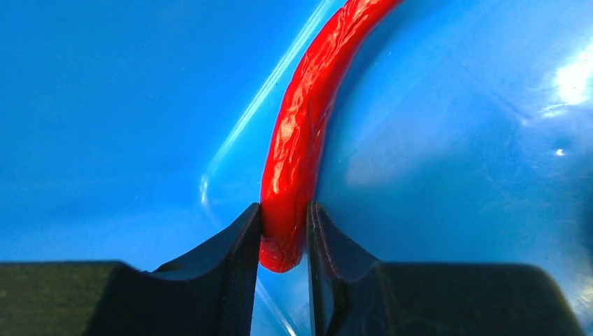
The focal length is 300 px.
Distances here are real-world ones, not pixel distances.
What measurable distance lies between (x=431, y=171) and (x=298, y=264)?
80 mm

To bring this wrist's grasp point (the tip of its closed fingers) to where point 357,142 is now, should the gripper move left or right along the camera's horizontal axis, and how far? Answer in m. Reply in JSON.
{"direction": "right", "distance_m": 0.036}

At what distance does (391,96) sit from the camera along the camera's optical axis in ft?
0.45

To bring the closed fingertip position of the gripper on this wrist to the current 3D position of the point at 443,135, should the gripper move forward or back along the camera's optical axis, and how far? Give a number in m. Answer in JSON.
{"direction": "back", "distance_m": 0.022}

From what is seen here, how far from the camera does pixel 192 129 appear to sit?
17.7 centimetres

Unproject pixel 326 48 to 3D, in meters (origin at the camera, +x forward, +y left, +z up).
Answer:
(0.124, -0.011, 0.050)

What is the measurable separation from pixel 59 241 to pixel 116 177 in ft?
0.14

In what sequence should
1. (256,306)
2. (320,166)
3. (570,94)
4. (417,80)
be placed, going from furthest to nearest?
1. (256,306)
2. (320,166)
3. (417,80)
4. (570,94)

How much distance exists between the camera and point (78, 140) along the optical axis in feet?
0.46

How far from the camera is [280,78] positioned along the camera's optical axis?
6.57 inches

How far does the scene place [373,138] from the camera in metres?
0.14

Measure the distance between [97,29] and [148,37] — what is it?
0.02 meters

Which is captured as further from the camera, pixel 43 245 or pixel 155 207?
pixel 155 207

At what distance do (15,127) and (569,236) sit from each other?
0.22m

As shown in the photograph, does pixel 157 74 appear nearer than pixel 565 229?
No

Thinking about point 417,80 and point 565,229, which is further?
point 417,80

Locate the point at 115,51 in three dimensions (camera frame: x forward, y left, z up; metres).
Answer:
(0.120, 0.074, 0.048)

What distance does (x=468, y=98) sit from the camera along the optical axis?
121 mm

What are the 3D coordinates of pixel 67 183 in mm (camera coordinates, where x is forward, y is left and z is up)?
(154, 119, -6)

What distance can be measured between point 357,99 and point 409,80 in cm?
2.5

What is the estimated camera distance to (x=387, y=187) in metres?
0.14

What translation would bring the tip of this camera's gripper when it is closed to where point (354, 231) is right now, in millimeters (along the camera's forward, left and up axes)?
(3, -35, -11)

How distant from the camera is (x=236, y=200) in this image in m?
0.19

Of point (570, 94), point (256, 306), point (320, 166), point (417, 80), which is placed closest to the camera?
point (570, 94)

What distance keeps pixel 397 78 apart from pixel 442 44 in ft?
0.07

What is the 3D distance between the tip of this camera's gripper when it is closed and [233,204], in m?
0.06

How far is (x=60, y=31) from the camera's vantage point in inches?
4.14
